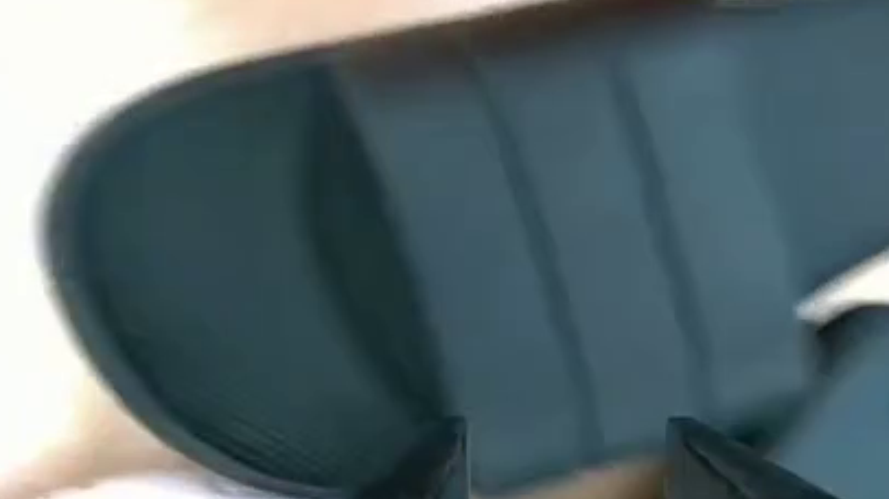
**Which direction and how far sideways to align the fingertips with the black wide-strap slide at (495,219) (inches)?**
0.5 in left

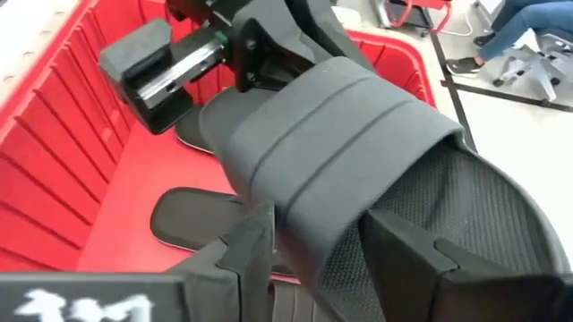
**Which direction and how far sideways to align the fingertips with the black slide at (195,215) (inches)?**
5.6 in left

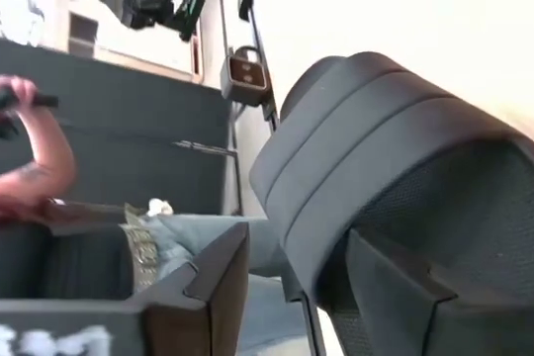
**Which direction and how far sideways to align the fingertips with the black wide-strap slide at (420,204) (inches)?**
1.9 in right

